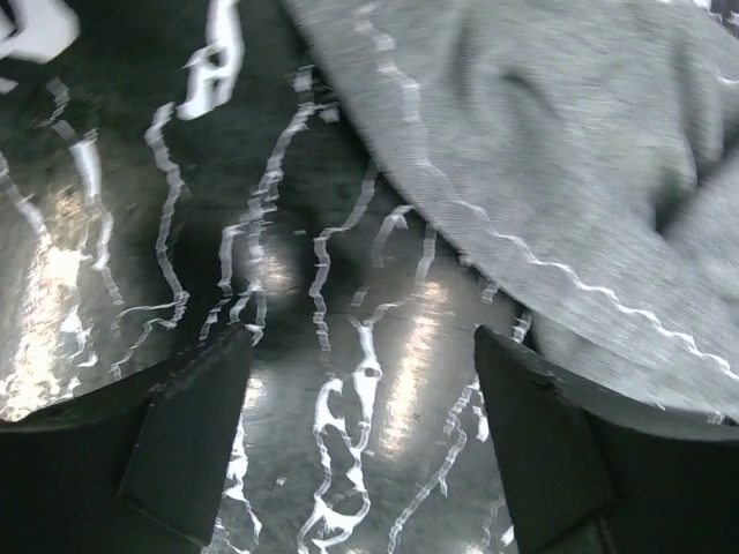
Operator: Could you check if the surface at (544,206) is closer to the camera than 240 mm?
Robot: yes
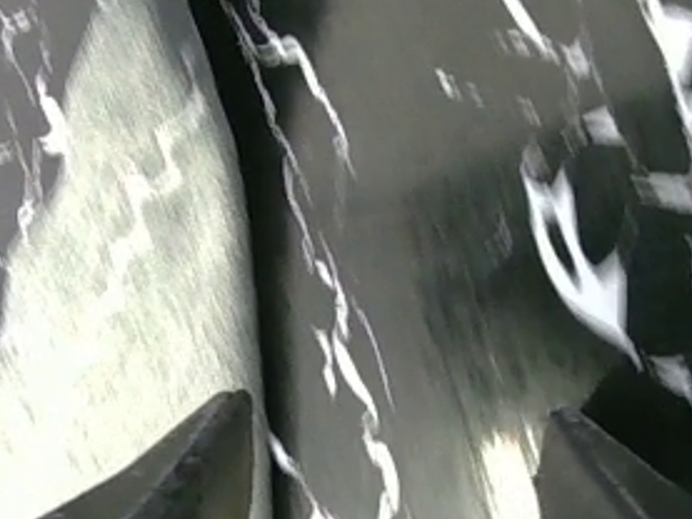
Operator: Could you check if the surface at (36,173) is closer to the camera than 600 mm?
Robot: yes
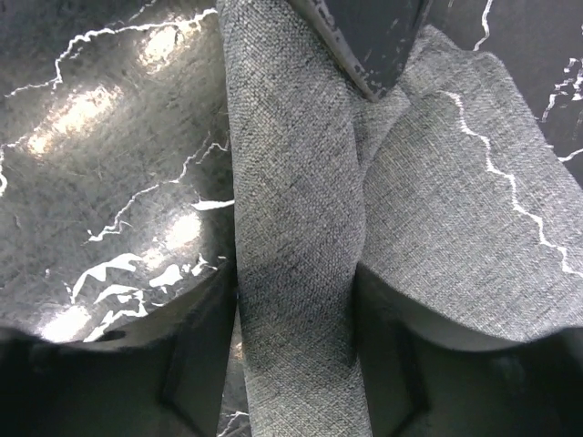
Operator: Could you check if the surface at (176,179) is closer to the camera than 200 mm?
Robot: yes
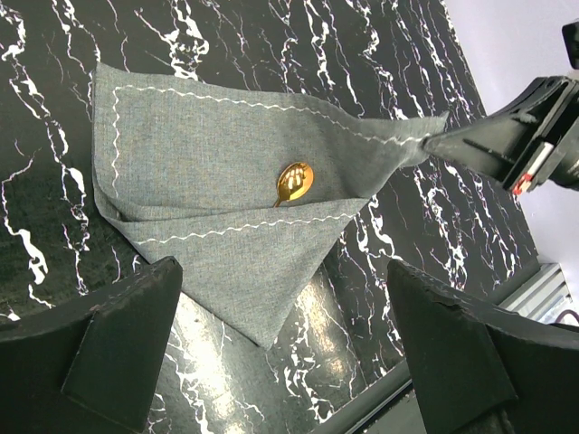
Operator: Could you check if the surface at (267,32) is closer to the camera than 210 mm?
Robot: no
